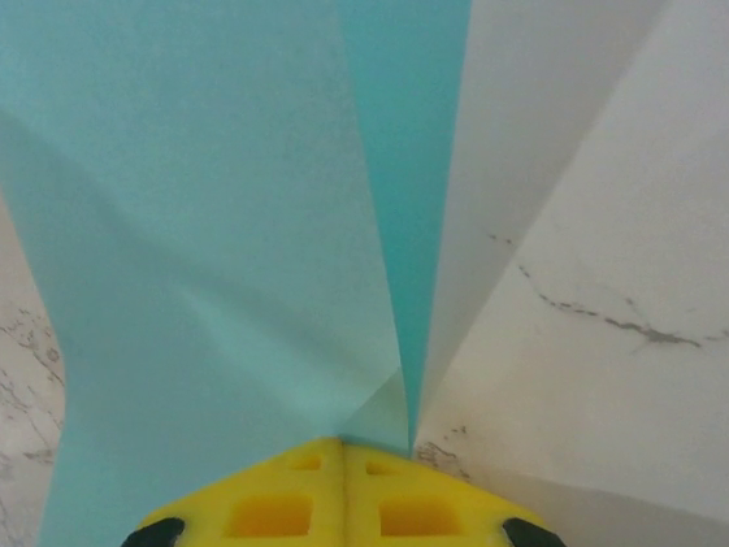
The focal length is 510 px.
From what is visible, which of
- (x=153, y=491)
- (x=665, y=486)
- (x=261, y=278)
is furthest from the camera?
(x=153, y=491)

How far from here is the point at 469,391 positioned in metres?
0.067

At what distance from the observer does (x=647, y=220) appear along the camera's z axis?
0.054 m

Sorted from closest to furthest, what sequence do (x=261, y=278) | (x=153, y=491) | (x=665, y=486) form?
1. (x=665, y=486)
2. (x=261, y=278)
3. (x=153, y=491)

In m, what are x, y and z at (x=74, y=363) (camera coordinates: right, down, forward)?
(-0.063, 0.020, 0.109)

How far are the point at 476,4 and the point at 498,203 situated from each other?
0.075 feet

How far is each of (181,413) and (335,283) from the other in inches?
1.84

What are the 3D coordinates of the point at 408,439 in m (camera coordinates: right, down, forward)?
(0.006, 0.024, 0.073)

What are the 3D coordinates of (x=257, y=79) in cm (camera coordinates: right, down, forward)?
(-1.5, -2.8, 7.3)

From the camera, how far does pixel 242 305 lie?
0.083 meters

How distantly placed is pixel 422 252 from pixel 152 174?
0.051 m

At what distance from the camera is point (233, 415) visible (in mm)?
90

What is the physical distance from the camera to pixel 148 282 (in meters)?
0.094

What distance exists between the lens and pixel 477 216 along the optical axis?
0.205ft

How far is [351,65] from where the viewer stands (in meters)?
0.065

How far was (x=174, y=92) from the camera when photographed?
0.264 feet

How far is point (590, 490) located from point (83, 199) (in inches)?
3.86

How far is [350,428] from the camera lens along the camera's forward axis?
7.8 centimetres

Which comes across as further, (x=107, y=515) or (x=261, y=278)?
(x=107, y=515)

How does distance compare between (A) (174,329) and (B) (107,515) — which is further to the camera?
(B) (107,515)

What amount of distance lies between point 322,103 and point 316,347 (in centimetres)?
3.5

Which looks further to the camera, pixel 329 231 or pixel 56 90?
pixel 56 90
